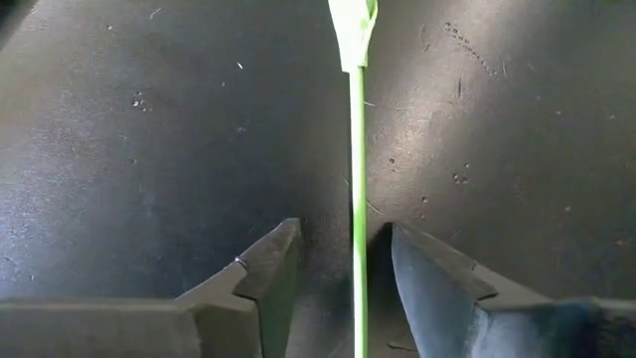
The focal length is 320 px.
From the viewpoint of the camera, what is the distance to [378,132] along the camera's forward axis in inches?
3.74

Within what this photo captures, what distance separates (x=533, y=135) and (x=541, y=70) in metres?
0.020

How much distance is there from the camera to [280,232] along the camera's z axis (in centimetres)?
9.3

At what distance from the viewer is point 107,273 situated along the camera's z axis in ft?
0.307

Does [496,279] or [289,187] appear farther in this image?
[289,187]

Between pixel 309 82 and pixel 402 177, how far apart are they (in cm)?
3.9

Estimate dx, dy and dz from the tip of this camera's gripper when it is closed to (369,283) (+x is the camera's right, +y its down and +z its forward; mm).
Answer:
(4, 10, -17)

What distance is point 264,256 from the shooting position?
7.6 cm

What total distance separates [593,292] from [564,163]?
0.041 metres

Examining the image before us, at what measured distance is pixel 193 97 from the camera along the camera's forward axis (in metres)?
0.094

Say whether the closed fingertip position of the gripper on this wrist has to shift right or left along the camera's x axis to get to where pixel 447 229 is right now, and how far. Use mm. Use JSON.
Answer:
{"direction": "right", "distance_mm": 28}

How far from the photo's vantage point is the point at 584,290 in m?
0.098

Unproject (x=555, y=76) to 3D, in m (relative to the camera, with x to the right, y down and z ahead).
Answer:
(0.072, -0.032, 0.097)

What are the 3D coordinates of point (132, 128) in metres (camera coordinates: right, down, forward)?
(-0.055, -0.016, 0.093)

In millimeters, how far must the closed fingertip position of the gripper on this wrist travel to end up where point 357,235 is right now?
19

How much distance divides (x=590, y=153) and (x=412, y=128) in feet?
0.184

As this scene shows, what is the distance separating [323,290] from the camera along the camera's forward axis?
95 mm

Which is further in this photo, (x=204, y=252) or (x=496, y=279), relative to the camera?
(x=204, y=252)

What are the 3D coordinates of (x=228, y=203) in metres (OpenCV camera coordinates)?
(-0.027, 0.006, 0.094)

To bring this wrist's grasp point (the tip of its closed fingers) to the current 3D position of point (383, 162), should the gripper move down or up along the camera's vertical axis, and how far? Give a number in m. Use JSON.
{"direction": "up", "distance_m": 0.025}

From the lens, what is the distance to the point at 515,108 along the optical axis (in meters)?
0.097

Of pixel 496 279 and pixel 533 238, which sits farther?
pixel 533 238

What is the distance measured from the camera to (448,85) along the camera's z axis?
96 millimetres

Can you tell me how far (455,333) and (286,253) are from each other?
0.136 feet

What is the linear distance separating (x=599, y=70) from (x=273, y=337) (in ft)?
0.398
